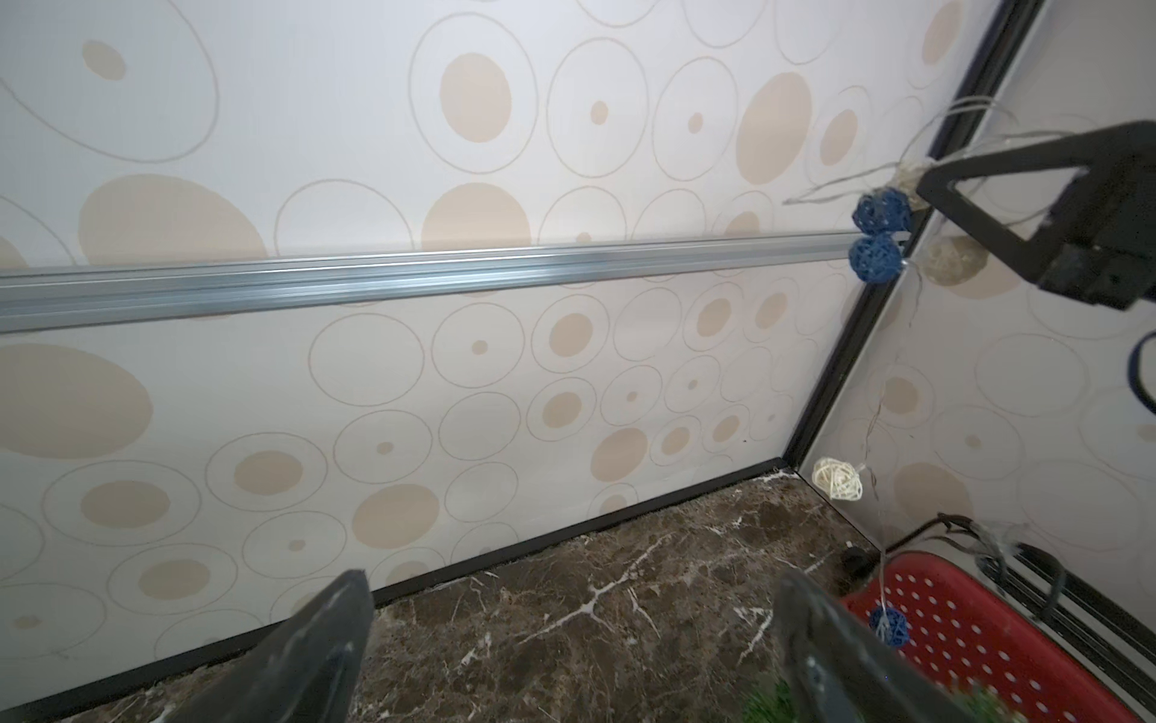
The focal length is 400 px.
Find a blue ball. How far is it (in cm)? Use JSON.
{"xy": [876, 257], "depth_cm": 25.2}
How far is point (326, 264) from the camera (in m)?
0.321
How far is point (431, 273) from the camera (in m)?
0.357
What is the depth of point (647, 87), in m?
0.378
